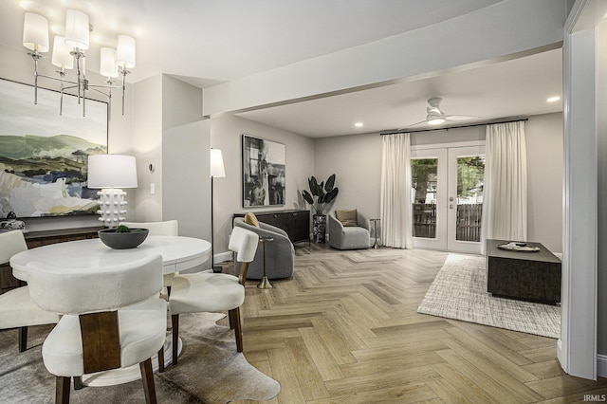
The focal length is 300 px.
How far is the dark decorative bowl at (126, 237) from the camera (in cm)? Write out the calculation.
Edge pixels: (98, 235), (148, 234)
Actual size ≈ 32.3 cm
Apparent size = √((148 - 98)² + (235 - 234)²) = 50 px
Distance from the camera = focal length × actual size / apparent size = 300 × 32.3 / 50 = 193.8 cm
